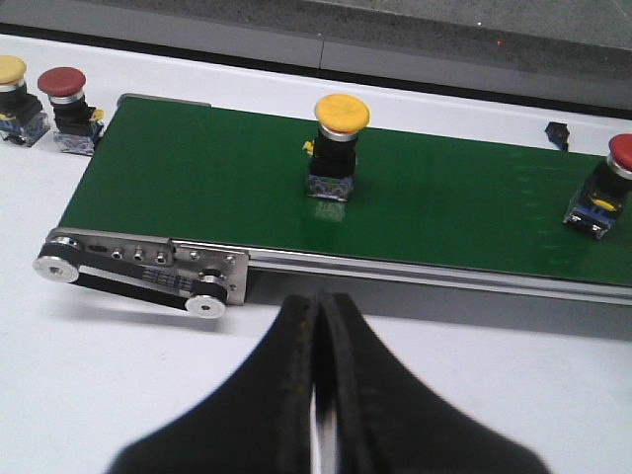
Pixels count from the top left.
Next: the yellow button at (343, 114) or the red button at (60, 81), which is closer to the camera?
the yellow button

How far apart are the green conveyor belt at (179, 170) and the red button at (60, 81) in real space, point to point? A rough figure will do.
6 in

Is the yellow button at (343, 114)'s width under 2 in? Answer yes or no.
yes

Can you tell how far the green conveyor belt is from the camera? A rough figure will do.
15 in

